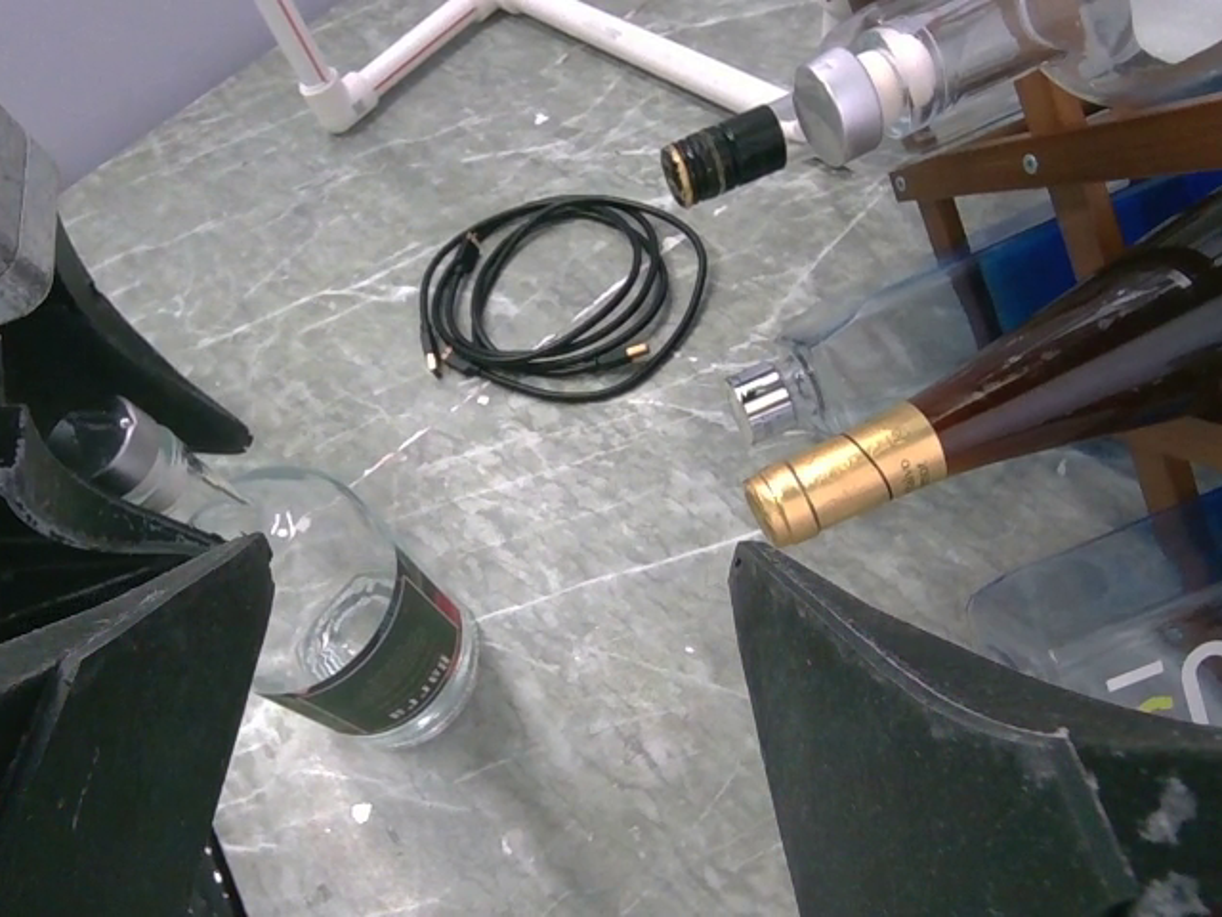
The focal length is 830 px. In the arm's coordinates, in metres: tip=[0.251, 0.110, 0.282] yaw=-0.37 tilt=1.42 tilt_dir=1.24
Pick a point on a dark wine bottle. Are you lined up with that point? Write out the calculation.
Dark wine bottle: pixel (1184, 335)
Spot straight below the gripper: (679, 800)
Error right in the image ~ 0.188 m
Error up in the image ~ 0.106 m
Image right, in the arm's axes = (cos(yaw), sin(yaw)) = (cos(-0.37), sin(-0.37)) = (0.932, -0.362)
Image up, in the arm's axes = (-sin(yaw), cos(yaw)) = (0.362, 0.932)
Move = error right * image right + error up * image up = 0.188 * (0.932, -0.362) + 0.106 * (0.362, 0.932) = (0.214, 0.031) m
Target = tip + move = (0.251, 0.110) + (0.214, 0.031) = (0.465, 0.141) m
Distance to move = sqrt(0.214**2 + 0.031**2) = 0.216 m
Lined up (within 0.02 m)? 0.216 >= 0.02, so no
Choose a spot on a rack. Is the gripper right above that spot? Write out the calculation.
Rack: pixel (1077, 148)
Spot straight below the gripper: (679, 800)
Error right in the image ~ 0.174 m
Error up in the image ~ 0.177 m
Image right, in the arm's axes = (cos(yaw), sin(yaw)) = (cos(-0.37), sin(-0.37)) = (0.932, -0.362)
Image up, in the arm's axes = (-sin(yaw), cos(yaw)) = (0.362, 0.932)
Move = error right * image right + error up * image up = 0.174 * (0.932, -0.362) + 0.177 * (0.362, 0.932) = (0.226, 0.102) m
Target = tip + move = (0.251, 0.110) + (0.226, 0.102) = (0.477, 0.212) m
Distance to move = sqrt(0.226**2 + 0.102**2) = 0.248 m
Lined up (within 0.02 m)? 0.248 >= 0.02, so no
